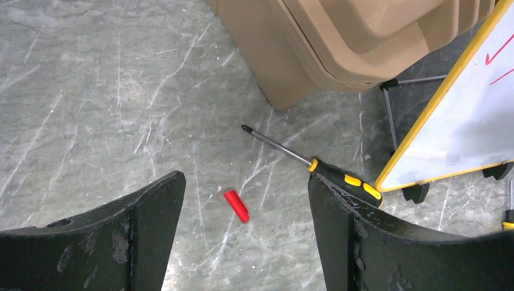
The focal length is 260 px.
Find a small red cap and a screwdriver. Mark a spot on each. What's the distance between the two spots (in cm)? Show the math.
Small red cap: pixel (231, 195), depth ≈ 30.8 cm
Screwdriver: pixel (357, 188), depth ≈ 32.0 cm
Difference in the image plane ≈ 15.4 cm
Depth difference = 32.0 - 30.8 = 1.2 cm
Distance = √(difference in the image plane² + depth difference²) = √(15.4² + 1.2²) = 15.4 cm
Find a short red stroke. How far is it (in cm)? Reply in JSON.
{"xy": [488, 60], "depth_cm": 19.7}
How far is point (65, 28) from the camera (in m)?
0.298
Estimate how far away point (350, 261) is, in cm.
8.3
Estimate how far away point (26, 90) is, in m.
0.283
